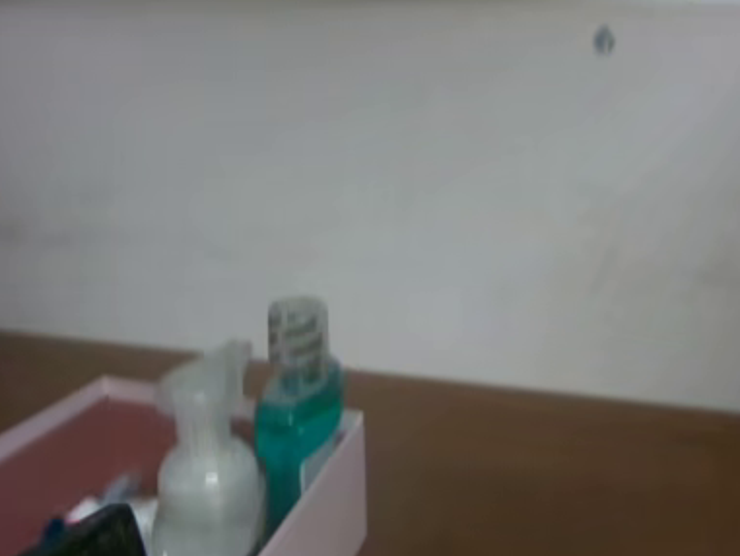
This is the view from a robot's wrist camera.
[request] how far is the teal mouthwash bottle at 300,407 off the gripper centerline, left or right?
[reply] Left by 77 millimeters
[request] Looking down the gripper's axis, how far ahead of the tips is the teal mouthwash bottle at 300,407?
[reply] 202 millimeters
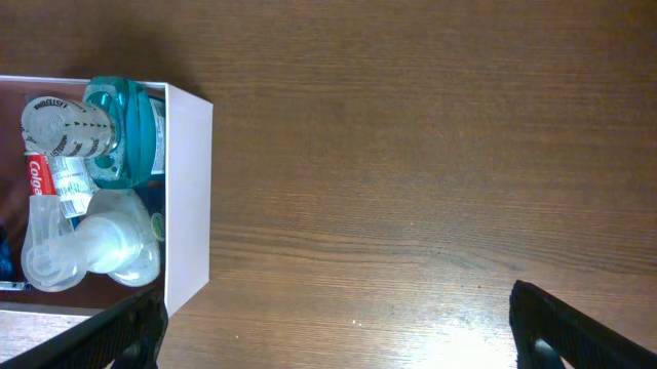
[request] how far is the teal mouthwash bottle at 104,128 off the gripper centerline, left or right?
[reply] Left by 135 millimeters
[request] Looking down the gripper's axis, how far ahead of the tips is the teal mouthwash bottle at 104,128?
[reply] 124 millimeters
